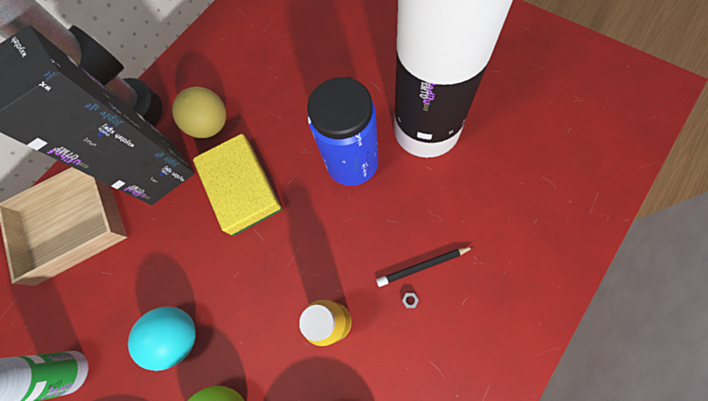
Okay, how far behind the pencil at (422, 266) does the tray at (58, 225) sit? A rough figure will do. -> about 64 mm
Estimate how far the box at (82, 120) lies from the pencil at (422, 266) in the physical scene. A rough figure will do. -> about 374 mm
Who's farther from the camera here, the point at (319, 388) or the jar at (345, 129)? -> the point at (319, 388)
From this vantage point, how far off is the box at (82, 120)? A rough figure will do. -> about 332 mm
Please report the distance between the lens and the point at (29, 210). A rough figure will do. -> about 495 mm
